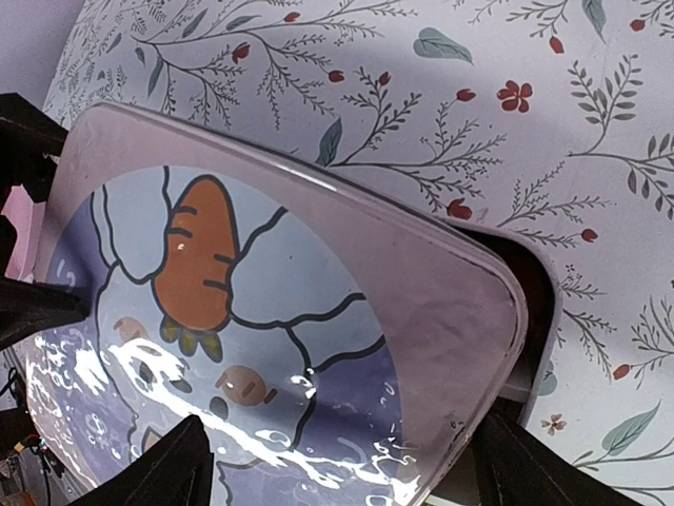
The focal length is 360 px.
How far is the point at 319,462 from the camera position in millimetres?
96

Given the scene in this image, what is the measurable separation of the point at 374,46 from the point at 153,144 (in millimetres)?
125

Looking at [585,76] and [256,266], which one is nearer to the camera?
[256,266]

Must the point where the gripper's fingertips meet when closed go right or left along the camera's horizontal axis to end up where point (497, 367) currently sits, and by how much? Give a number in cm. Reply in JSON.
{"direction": "right", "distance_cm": 3.9}

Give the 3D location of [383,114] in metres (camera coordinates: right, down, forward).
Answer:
(0.022, -0.066, 0.165)

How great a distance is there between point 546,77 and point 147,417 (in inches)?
8.67

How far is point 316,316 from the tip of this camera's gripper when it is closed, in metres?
0.04

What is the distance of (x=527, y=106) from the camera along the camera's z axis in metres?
0.14

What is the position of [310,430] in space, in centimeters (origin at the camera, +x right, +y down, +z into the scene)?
(-0.8, 5.2, 9.6)

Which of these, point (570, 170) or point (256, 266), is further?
point (570, 170)

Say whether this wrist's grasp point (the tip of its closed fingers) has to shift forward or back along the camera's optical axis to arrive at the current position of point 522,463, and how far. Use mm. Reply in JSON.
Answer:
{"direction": "back", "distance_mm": 26}

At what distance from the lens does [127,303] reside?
110 millimetres

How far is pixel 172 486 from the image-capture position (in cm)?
7.0

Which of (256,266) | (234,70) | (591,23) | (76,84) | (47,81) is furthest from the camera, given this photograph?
(47,81)

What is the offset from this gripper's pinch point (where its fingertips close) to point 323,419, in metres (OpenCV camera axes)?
(-0.006, -0.004, 0.001)

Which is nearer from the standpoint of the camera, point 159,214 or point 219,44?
point 159,214

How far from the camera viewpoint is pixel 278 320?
0.10 metres

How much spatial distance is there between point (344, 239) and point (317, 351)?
0.03 m

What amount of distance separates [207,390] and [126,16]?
404 mm

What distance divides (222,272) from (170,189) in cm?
3.2

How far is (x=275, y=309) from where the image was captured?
3.80 inches

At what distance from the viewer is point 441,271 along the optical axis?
0.280 ft

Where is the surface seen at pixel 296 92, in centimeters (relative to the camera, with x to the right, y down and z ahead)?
(-2.3, -8.8, 18.7)

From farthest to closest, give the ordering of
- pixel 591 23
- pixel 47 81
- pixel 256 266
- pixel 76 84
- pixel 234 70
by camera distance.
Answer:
pixel 47 81 > pixel 76 84 > pixel 234 70 > pixel 591 23 > pixel 256 266

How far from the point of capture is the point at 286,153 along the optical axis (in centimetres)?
18.7

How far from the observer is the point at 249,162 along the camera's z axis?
0.10 meters

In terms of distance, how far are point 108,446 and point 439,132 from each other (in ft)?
0.69
